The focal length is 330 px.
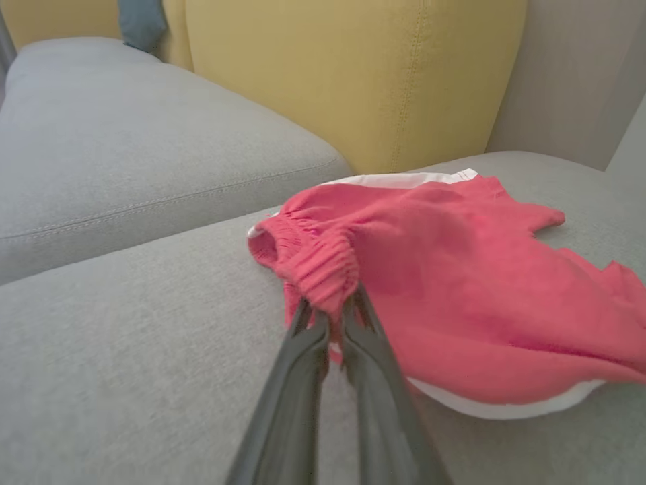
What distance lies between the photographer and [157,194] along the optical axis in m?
0.436

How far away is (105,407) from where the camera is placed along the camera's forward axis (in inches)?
6.24

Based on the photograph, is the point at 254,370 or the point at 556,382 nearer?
the point at 556,382

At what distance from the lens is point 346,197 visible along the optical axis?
0.840ft

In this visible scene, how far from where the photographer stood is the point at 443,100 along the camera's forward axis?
0.555m

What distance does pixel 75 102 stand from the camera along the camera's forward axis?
26.61 inches

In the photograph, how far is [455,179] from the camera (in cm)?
39.7

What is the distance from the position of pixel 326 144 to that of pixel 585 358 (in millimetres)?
560

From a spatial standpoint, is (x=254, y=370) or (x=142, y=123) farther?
(x=142, y=123)

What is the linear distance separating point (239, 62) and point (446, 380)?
103.8 cm

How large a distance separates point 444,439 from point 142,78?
1.084 meters

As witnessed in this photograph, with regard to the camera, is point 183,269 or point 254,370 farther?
point 183,269

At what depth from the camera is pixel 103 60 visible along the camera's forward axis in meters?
1.186

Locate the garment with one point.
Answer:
[475, 296]

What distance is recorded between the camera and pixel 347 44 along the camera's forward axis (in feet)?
1.898

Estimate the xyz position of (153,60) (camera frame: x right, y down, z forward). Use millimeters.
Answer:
(-670, -719, 1327)

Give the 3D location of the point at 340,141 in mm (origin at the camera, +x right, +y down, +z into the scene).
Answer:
(35, -200, 666)

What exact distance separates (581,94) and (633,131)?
27.9cm
